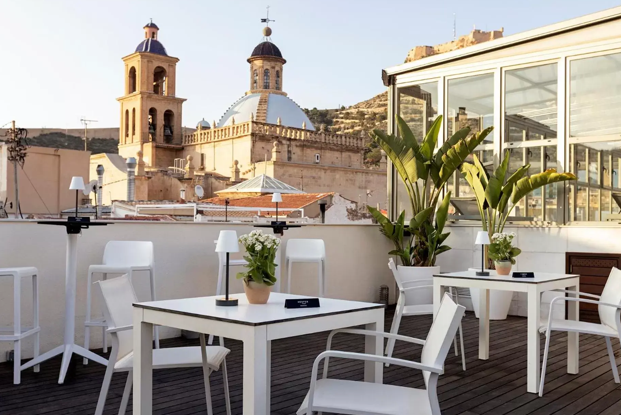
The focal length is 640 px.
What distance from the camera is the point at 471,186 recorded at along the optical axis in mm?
8145

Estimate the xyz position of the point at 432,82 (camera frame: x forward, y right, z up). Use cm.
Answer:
(920, 176, 179)

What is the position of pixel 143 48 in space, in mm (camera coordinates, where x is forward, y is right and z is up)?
(41436, -10724, 10251)

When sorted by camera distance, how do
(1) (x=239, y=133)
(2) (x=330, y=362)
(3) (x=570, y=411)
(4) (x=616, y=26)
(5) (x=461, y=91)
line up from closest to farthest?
(3) (x=570, y=411) < (2) (x=330, y=362) < (4) (x=616, y=26) < (5) (x=461, y=91) < (1) (x=239, y=133)

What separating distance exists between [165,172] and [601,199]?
92.3 feet

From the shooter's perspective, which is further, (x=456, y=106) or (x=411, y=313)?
(x=456, y=106)

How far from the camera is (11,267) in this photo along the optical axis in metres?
5.36

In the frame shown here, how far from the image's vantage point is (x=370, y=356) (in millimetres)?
2641

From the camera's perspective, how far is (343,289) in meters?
8.24

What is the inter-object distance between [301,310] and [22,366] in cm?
272

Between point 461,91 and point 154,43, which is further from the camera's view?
point 154,43

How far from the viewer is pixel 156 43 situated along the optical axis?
42025 millimetres

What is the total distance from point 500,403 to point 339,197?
2283 cm

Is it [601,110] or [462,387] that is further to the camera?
[601,110]

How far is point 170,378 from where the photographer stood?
469 centimetres

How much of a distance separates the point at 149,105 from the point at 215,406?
130 ft

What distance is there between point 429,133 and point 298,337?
334 centimetres

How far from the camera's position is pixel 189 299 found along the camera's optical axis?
3.39m

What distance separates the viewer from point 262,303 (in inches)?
129

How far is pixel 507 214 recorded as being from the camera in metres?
7.85

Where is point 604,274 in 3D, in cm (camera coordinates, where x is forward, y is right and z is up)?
(749, 345, -79)

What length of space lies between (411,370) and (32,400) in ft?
9.12

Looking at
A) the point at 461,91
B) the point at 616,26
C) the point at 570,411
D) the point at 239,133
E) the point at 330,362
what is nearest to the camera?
the point at 570,411
